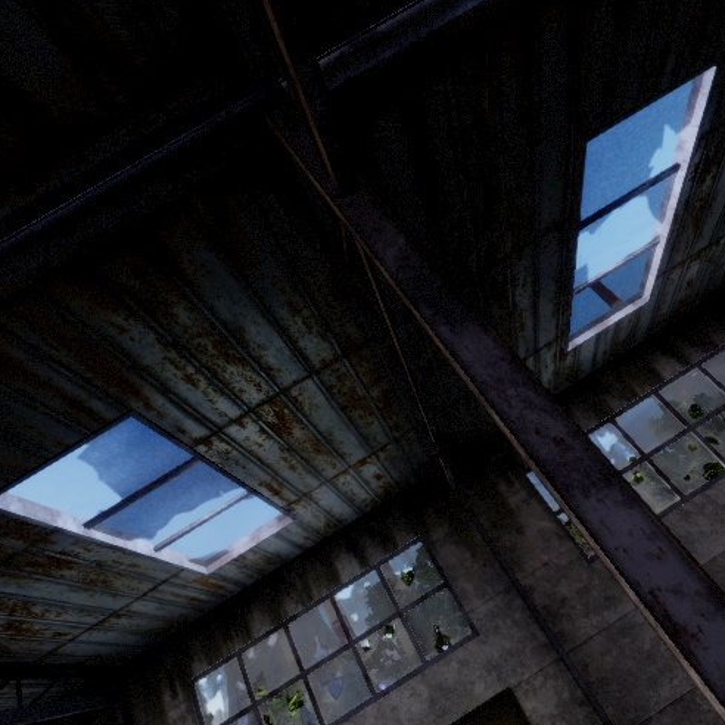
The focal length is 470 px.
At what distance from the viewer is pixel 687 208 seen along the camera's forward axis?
751cm

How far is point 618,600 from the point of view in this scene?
26.7 feet

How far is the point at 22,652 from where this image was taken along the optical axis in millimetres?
7836

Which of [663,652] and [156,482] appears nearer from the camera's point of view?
[156,482]

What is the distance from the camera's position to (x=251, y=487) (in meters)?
7.47

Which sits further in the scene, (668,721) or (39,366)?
(668,721)

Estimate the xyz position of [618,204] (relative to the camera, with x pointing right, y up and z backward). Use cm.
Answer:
(370, 227, -679)

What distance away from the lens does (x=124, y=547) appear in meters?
7.03

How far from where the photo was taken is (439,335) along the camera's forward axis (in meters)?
2.36

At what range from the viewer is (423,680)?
27.3 ft

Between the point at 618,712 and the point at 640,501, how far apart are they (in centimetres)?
834

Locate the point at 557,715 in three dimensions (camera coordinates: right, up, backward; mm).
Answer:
(3309, -5973, -7580)

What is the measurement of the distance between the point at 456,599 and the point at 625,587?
322 inches

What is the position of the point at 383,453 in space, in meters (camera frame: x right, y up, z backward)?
(0.41, -1.69, -8.62)

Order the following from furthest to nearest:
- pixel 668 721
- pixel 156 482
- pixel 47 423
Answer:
pixel 668 721, pixel 156 482, pixel 47 423

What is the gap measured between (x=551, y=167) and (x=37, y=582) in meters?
8.86

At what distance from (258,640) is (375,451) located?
4806 millimetres

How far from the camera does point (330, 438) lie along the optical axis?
24.7 feet

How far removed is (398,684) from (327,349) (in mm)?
6651

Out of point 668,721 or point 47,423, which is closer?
point 47,423

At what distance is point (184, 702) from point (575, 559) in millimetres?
8168

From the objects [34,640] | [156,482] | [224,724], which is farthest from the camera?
[224,724]

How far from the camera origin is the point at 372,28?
3.82 m
